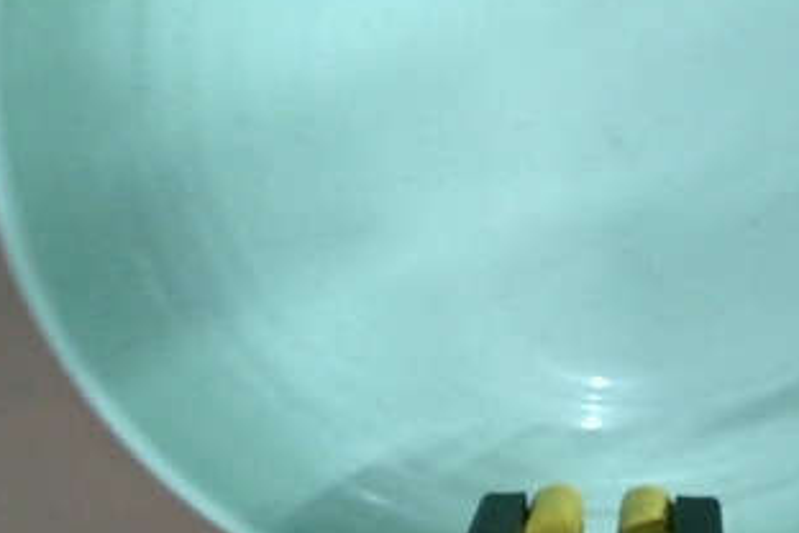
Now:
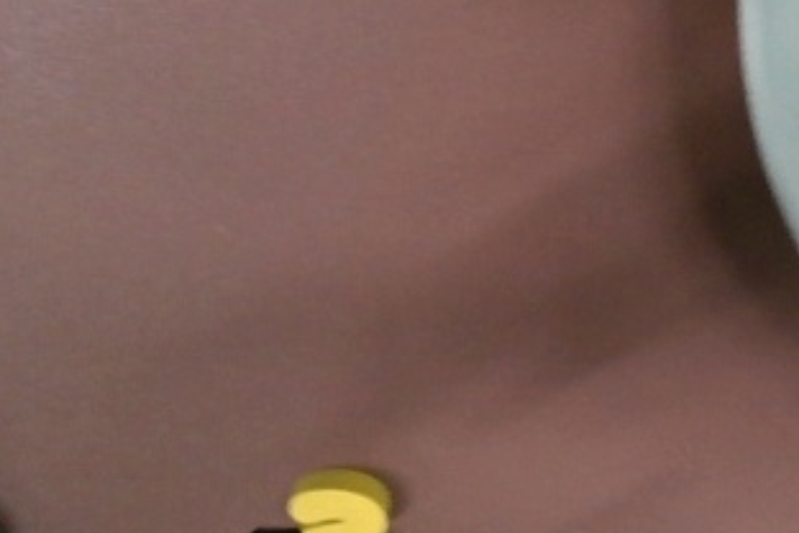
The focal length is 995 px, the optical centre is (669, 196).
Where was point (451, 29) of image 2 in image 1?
out of view
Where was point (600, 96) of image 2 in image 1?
out of view
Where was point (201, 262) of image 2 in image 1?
out of view
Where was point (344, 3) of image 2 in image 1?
out of view
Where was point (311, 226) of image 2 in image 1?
out of view
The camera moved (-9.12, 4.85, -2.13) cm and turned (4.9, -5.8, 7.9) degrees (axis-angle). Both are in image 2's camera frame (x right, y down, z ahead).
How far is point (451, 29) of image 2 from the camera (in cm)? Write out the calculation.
In image 1: out of view, so can't triangulate
Depth ≈ 18.6 cm
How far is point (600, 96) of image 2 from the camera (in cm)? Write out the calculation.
In image 1: out of view, so can't triangulate
Depth ≈ 19.3 cm
